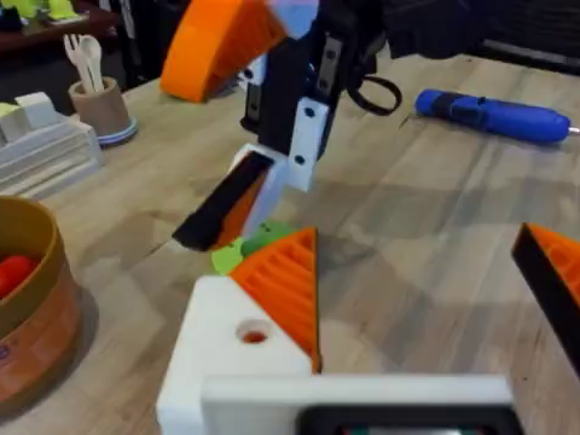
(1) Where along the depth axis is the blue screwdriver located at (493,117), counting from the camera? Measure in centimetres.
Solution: Its depth is about 58.8 cm.
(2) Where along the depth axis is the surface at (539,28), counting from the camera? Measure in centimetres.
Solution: Its depth is about 150.6 cm.
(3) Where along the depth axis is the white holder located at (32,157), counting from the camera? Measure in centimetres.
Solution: Its depth is about 49.3 cm.
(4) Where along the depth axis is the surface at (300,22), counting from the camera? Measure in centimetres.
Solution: Its depth is about 22.2 cm.
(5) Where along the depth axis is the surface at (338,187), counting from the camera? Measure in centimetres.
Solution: Its depth is about 50.9 cm.
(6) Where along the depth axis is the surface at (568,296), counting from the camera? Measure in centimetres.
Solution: Its depth is about 13.2 cm.
